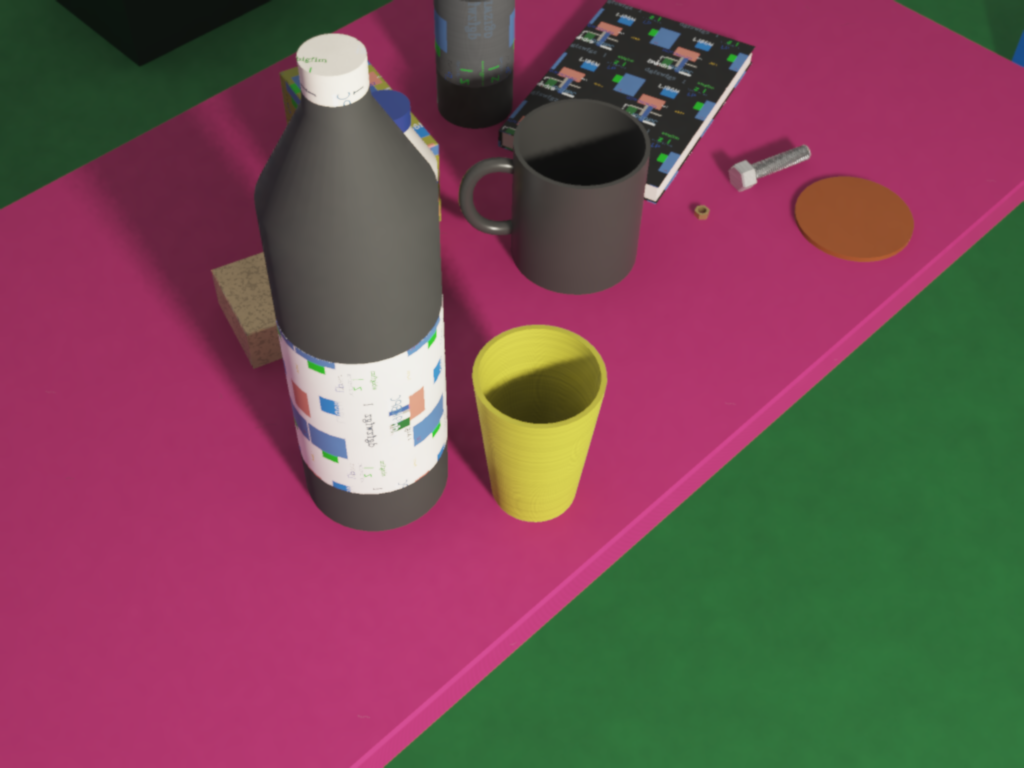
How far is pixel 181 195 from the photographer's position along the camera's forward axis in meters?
0.952

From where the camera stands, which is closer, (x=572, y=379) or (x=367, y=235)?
(x=367, y=235)

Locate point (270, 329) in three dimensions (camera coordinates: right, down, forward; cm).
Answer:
(-15.5, -3.5, 82.8)

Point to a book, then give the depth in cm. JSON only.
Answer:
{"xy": [645, 81], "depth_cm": 102.0}

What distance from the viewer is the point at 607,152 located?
901 millimetres

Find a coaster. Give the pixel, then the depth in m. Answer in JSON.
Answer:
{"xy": [854, 219], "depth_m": 0.942}

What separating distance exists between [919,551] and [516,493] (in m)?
1.089

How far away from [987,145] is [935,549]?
2.686 ft

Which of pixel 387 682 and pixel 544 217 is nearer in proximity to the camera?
pixel 387 682

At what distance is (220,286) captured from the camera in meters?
0.848

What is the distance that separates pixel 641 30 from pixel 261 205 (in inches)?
21.71

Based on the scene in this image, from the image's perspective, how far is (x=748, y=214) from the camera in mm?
949

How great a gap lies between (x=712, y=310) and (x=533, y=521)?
215mm

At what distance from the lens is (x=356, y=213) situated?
1.912ft

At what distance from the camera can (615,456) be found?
808 millimetres

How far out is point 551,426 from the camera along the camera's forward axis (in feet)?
2.253

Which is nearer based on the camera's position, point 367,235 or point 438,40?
point 367,235

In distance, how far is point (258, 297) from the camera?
842 mm

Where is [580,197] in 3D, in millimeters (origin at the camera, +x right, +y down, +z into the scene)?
(44, -119, 825)
